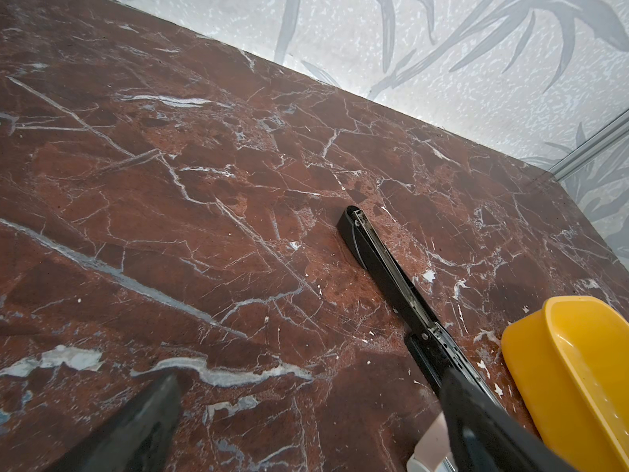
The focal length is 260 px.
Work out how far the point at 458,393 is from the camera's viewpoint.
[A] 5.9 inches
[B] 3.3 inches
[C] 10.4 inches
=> B
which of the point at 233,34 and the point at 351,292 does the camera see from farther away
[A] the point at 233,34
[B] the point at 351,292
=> A
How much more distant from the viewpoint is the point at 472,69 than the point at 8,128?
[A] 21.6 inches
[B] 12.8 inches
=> B
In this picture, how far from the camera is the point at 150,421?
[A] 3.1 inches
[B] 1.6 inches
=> A
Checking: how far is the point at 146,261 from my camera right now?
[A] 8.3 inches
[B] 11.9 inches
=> A
